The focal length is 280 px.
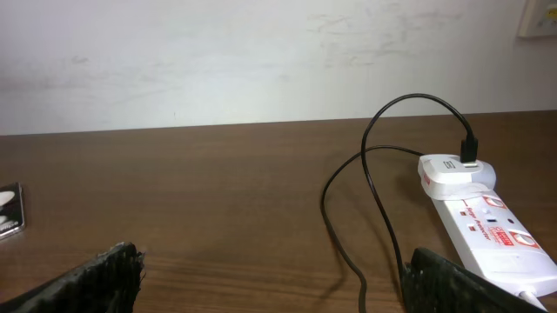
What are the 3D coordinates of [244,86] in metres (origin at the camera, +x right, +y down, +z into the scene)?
(-0.067, -0.151, 0.616)

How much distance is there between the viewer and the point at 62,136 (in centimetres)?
71.3

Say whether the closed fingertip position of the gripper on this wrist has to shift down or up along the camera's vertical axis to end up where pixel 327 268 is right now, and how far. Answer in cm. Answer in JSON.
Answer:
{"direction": "down", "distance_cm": 8.2}

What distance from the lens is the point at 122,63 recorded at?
0.627 meters

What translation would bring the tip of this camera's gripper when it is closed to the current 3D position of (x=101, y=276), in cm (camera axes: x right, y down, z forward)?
(-4.6, -0.3, -2.0)

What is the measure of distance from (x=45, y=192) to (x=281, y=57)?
49.9 centimetres

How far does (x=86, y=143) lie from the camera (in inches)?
25.81

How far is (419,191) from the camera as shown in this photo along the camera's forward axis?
0.383m

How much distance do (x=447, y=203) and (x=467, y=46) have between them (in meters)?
0.371

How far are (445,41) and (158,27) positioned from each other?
56.3 cm

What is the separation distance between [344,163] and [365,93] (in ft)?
0.676

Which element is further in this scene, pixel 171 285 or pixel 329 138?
pixel 329 138

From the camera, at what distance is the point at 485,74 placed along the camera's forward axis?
542mm

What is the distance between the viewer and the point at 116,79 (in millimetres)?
646

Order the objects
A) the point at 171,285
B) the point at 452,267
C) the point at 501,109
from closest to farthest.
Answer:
the point at 452,267 < the point at 171,285 < the point at 501,109

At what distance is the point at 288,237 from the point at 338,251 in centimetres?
6.0

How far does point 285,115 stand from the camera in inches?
25.05

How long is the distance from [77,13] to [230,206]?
54.2 centimetres

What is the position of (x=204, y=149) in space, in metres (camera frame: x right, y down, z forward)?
(-0.144, -0.014, 0.566)

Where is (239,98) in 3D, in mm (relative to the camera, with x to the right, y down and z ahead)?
(-80, -128, 631)

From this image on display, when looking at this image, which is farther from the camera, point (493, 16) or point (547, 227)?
point (493, 16)

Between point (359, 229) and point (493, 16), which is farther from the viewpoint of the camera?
point (493, 16)

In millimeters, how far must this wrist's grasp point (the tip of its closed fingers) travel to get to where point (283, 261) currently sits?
226

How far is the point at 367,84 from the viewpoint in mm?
581

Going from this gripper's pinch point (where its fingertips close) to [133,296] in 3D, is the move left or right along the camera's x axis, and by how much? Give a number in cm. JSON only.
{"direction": "left", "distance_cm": 4.6}

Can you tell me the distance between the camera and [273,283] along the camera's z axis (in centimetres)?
28.3

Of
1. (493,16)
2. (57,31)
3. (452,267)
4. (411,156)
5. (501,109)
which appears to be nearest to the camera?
(452,267)
